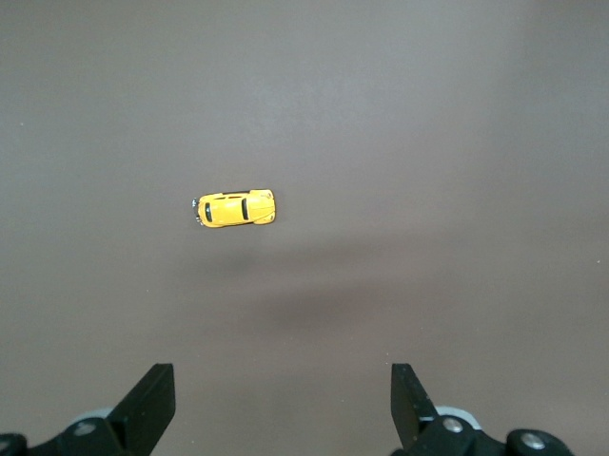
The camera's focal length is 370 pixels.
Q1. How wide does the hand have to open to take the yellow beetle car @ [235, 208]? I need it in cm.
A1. ~4.5 cm

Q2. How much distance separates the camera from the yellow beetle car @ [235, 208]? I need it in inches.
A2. ~19.3 in

